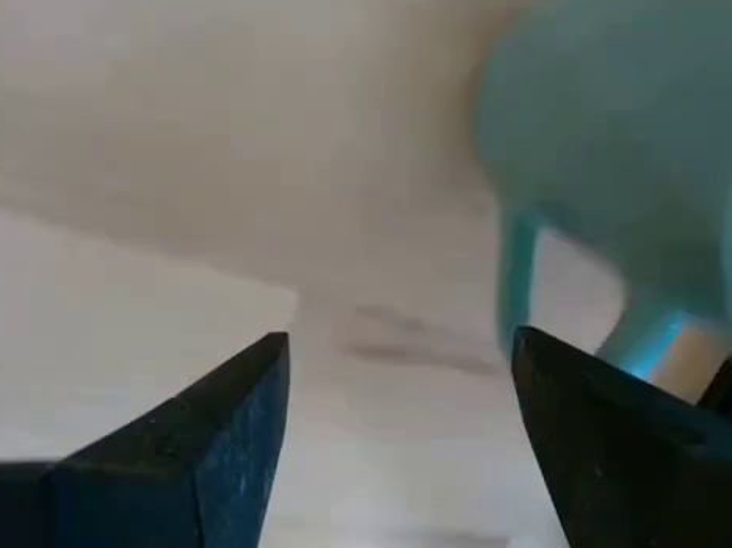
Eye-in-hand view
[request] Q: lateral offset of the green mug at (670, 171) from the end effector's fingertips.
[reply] right by 4.2 centimeters
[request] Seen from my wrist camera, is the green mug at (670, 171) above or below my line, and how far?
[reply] up by 4.1 centimeters
